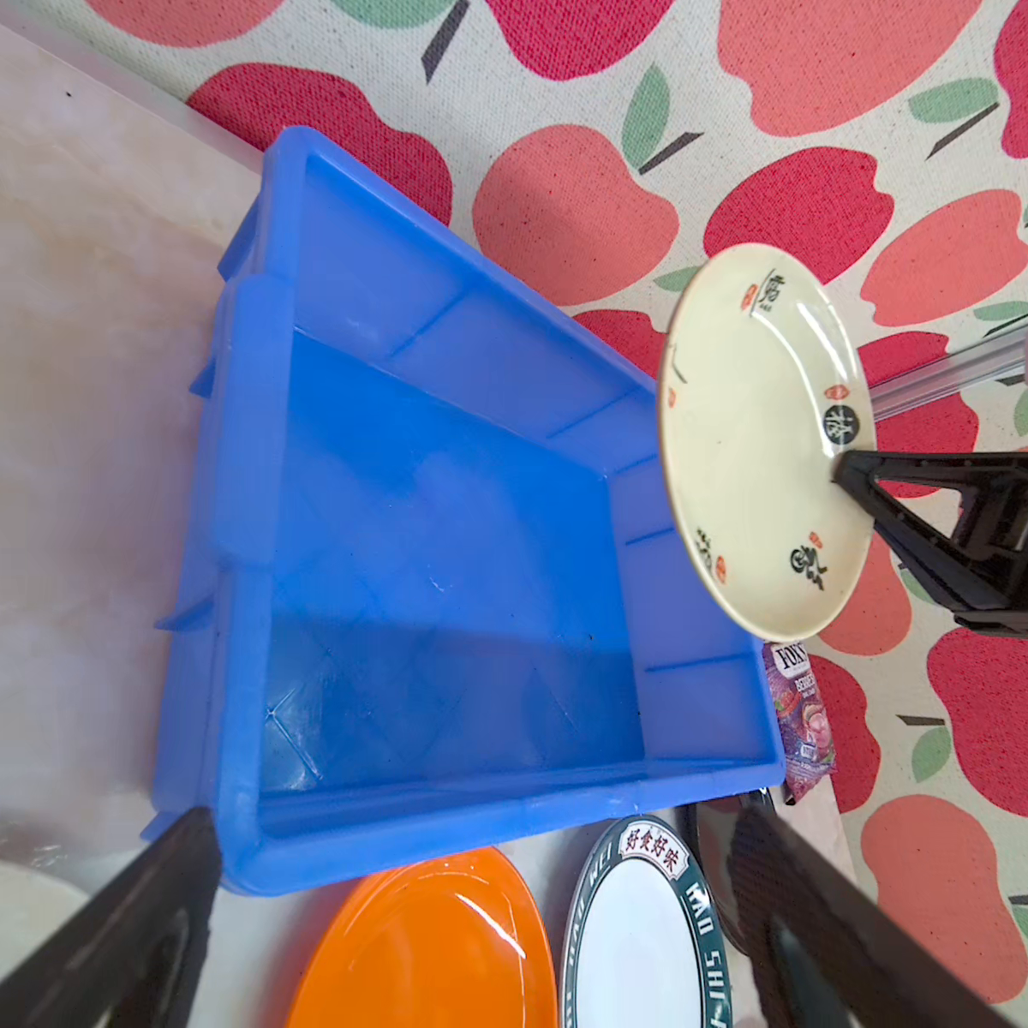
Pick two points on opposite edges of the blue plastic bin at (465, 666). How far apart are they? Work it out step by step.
Physical size ≈ 25.0 cm
Edges: (320, 135), (477, 846)
Size in the image = √((477 - 320)² + (846 - 135)²) = 728 px
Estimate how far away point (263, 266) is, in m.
0.192
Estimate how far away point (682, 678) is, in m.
0.414
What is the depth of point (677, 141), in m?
0.406
